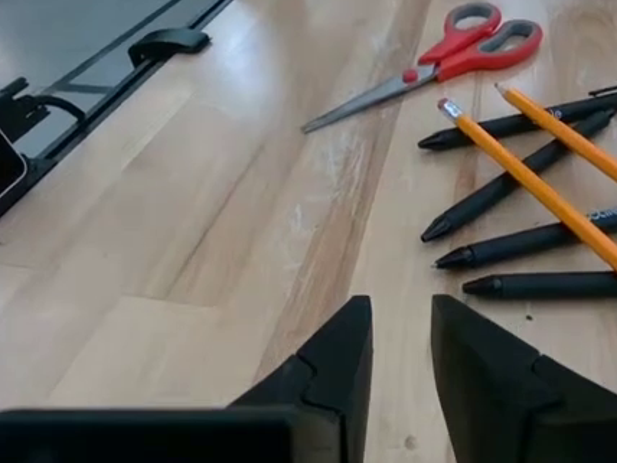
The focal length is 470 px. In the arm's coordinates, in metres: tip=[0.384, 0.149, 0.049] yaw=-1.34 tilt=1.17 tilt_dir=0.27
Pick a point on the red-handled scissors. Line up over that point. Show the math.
Red-handled scissors: pixel (469, 51)
Where the gripper would land: (403, 422)
Error right in the picture ≈ 0.060 m
Error up in the picture ≈ 0.240 m
Picture right, in the arm's axes = (cos(yaw), sin(yaw)) = (cos(-1.34), sin(-1.34)) = (0.229, -0.973)
Picture up, in the arm's axes = (-sin(yaw), cos(yaw)) = (0.973, 0.229)
Move = error right × picture right + error up × picture up = 0.060 × (0.229, -0.973) + 0.240 × (0.973, 0.229) = (0.247, -0.003) m
Target = tip + move = (0.384, 0.149) + (0.247, -0.003) = (0.631, 0.146) m
Distance to move = √(0.247² + (-0.003)²) = 0.247 m
Lined up before moving (within 0.02 m)? 0.247 ≥ 0.02, so no
